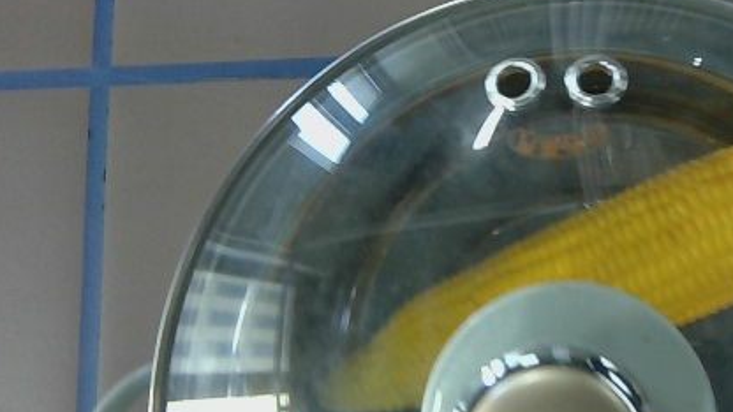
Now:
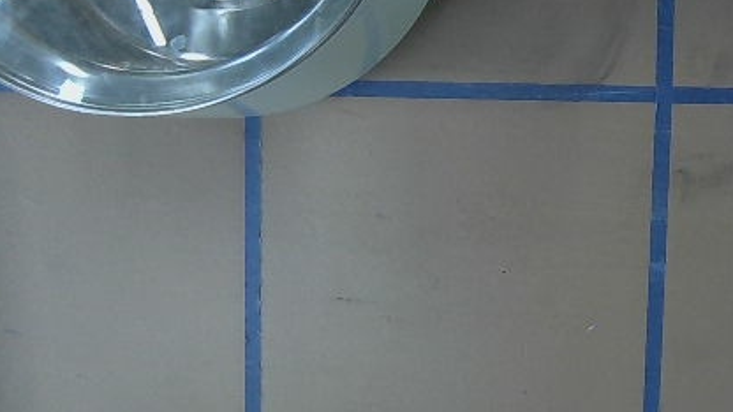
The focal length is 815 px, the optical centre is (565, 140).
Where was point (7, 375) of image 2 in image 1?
out of view
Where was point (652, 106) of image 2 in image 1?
out of view
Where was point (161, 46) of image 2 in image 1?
out of view
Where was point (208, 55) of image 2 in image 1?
out of view
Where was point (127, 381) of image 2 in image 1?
out of view
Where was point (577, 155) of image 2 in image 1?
out of view
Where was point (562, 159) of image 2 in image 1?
out of view
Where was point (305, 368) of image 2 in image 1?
out of view
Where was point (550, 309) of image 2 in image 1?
out of view
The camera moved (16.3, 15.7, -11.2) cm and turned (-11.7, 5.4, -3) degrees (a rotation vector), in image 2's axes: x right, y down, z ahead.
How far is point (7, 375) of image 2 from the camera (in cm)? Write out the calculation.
Same point in image 1: out of view, so can't triangulate
Estimated depth ≈ 49.7 cm
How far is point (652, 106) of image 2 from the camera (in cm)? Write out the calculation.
Same point in image 1: out of view, so can't triangulate
Estimated depth ≈ 48.2 cm
